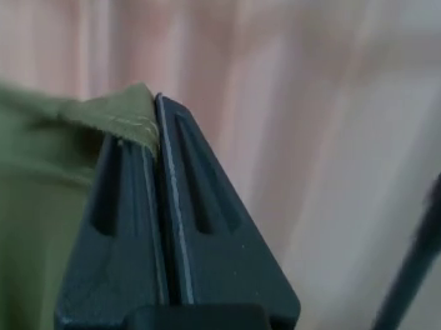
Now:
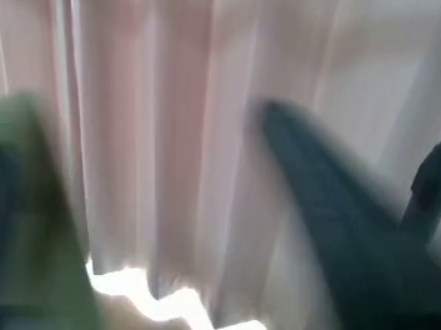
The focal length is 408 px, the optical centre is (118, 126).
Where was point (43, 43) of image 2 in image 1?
[68, 42]
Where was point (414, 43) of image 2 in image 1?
[437, 59]
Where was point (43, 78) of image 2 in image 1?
[66, 76]
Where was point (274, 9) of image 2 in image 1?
[298, 20]
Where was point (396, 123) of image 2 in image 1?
[416, 139]
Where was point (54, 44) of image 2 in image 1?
[79, 43]
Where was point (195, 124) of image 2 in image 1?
[213, 129]
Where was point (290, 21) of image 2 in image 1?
[313, 33]
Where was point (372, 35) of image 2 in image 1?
[396, 50]
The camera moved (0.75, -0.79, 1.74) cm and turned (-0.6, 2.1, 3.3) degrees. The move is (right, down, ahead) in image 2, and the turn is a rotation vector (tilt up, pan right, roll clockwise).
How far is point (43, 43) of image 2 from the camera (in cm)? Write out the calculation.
In image 1: (68, 42)
Lens distortion: small
Without the rotation = (68, 42) rotated by (0.6, -2.1, -3.3) degrees = (48, 41)
Parallax in x = 48 − 43 = 5 px, too small to triangulate
Depth by eye ≈ 85.8 cm
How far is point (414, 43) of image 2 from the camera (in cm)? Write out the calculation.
In image 1: (437, 59)
Lens distortion: too large to triangulate
Depth by eye ≈ 57.5 cm
